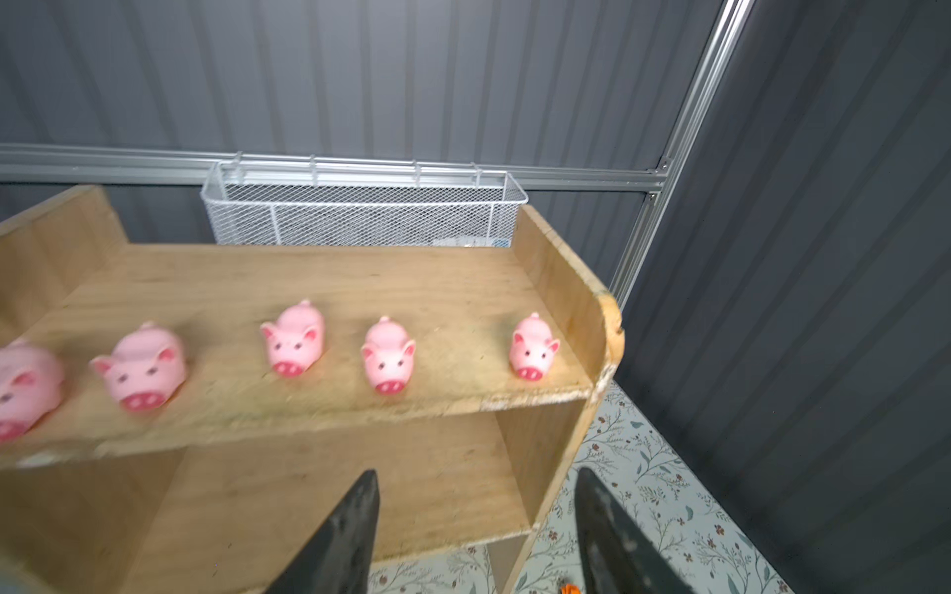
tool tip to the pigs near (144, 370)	20 centimeters
